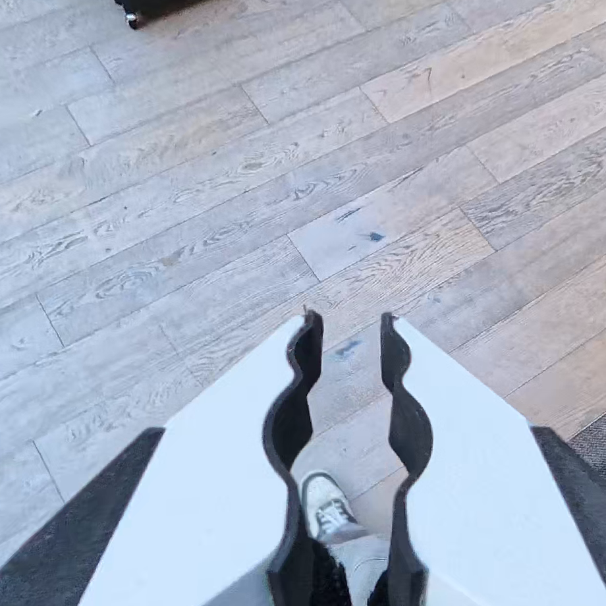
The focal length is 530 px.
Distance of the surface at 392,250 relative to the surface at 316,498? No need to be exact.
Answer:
Roughly 27 in.
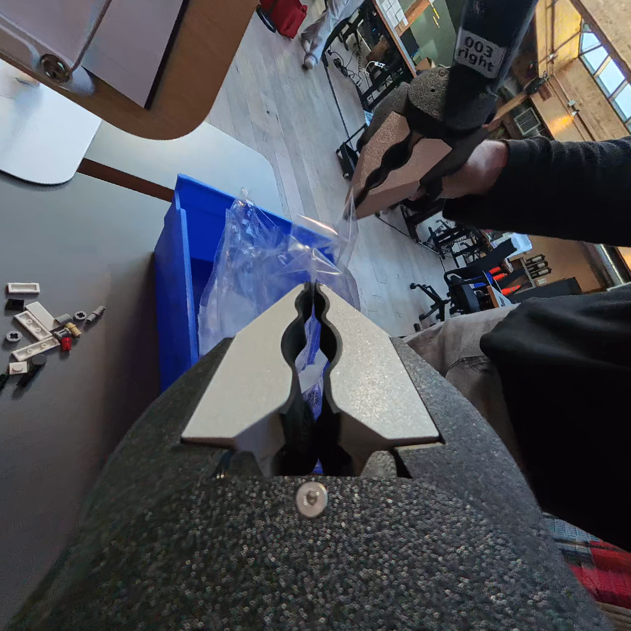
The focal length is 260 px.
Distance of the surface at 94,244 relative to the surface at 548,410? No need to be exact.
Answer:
Roughly 21 in.
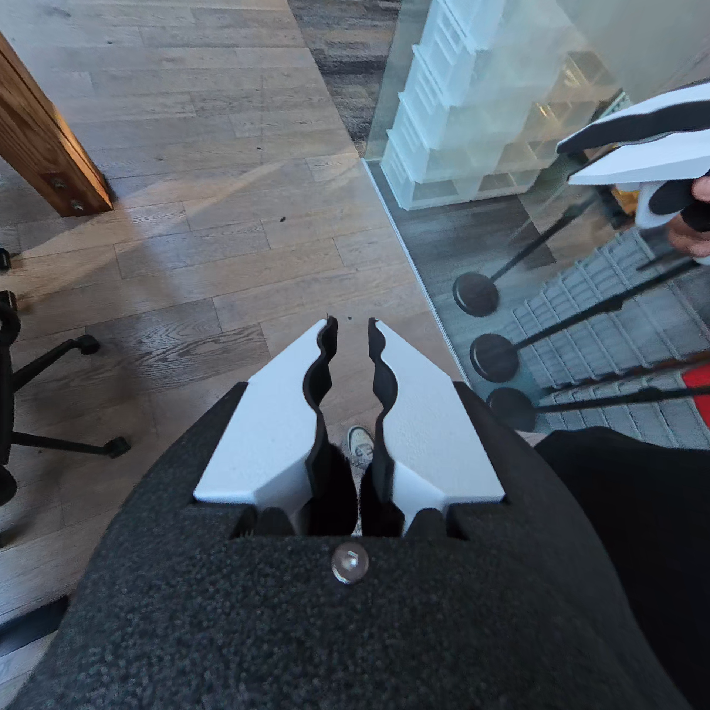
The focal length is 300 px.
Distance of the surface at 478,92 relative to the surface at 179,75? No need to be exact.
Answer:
Roughly 60 in.
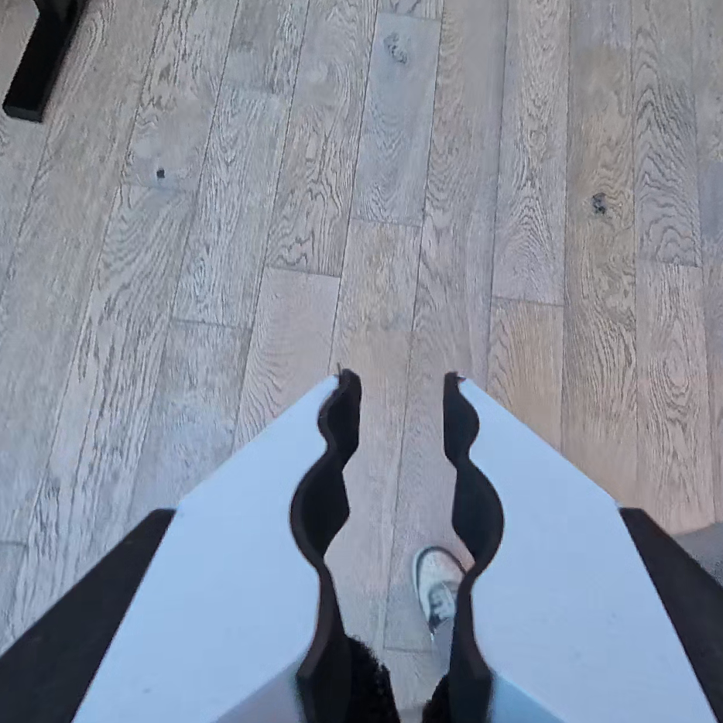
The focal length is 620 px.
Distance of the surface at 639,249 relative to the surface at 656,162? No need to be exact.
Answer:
Roughly 10 in.
